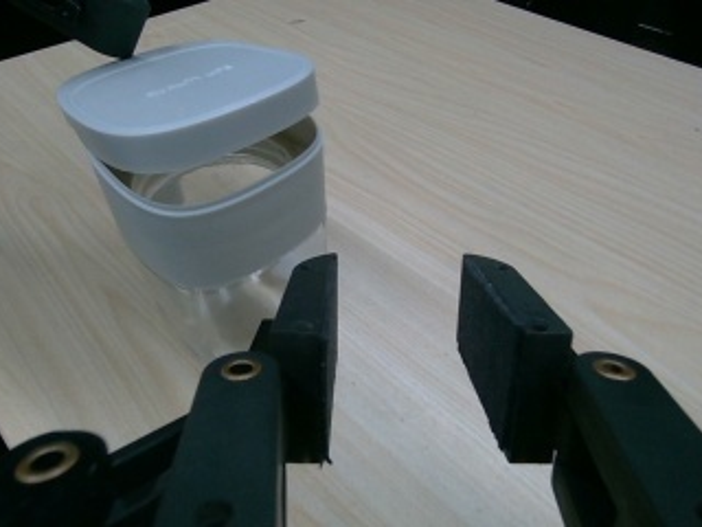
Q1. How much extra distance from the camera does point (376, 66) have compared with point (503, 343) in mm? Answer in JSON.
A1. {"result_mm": 351}

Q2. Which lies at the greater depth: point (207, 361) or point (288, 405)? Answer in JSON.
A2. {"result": "point (207, 361)"}

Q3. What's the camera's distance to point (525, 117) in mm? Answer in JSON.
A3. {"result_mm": 380}

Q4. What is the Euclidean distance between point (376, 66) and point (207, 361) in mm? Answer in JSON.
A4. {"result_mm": 316}

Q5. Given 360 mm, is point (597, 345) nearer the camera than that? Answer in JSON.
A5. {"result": true}

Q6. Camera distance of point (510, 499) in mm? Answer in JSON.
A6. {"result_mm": 187}

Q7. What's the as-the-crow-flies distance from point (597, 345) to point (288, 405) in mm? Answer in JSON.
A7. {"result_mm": 212}

